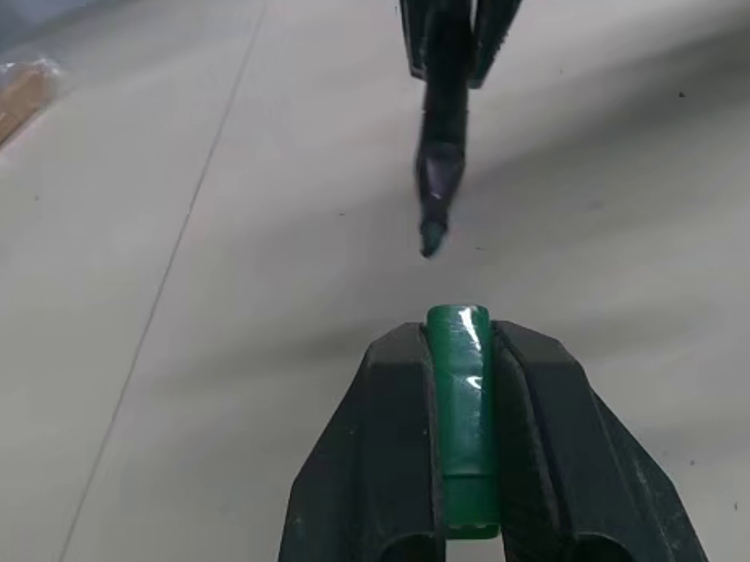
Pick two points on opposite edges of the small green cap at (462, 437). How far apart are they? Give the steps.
Actual span ~ 3.4 cm
Edge pixels: (457, 304), (467, 539)
Span in the image = sqrt((467 - 457)**2 + (539 - 304)**2) = 235 px
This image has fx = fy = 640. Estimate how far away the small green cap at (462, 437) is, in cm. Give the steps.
Distance = focal length * actual span / span in the image = 640 * 3.4 / 235 = 9.3 cm
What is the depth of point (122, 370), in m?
0.287
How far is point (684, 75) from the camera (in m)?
0.273
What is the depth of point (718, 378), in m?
0.181
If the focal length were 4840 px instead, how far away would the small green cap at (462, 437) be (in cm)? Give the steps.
Distance = focal length * actual span / span in the image = 4840 * 3.4 / 235 = 70.0 cm
